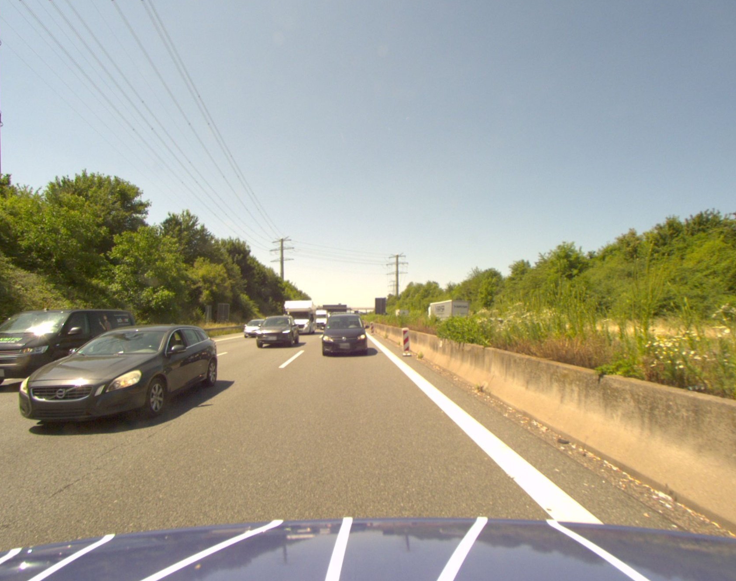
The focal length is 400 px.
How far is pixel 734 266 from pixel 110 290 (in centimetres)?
4575

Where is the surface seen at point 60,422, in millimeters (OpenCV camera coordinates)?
(-4125, 1759, 4971)

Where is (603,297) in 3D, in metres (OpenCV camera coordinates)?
(22.55, 0.89, 39.68)

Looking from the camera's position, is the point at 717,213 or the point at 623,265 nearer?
the point at 717,213

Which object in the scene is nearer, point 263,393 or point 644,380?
point 644,380

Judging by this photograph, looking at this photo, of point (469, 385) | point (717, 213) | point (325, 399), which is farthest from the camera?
point (717, 213)

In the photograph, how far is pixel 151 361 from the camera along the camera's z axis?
21.8ft

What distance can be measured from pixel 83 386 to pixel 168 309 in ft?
110

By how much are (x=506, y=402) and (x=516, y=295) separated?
60.5m

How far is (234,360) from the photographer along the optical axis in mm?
15456

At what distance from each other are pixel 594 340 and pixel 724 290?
30451 millimetres

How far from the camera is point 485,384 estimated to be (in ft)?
24.9

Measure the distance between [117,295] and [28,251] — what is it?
688 centimetres

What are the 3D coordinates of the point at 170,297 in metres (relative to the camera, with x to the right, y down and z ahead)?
(-16.20, 0.62, 31.53)

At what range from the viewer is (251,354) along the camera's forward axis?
17368 mm

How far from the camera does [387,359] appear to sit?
14.6m

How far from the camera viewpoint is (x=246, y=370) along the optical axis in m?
12.2

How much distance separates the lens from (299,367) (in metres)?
12.7

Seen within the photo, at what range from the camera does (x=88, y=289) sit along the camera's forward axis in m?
28.3

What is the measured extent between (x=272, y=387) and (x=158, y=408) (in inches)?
132

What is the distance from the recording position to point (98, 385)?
5270 millimetres

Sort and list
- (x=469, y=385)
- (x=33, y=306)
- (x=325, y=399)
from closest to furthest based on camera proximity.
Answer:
(x=325, y=399) < (x=469, y=385) < (x=33, y=306)

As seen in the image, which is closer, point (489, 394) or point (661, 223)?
point (489, 394)
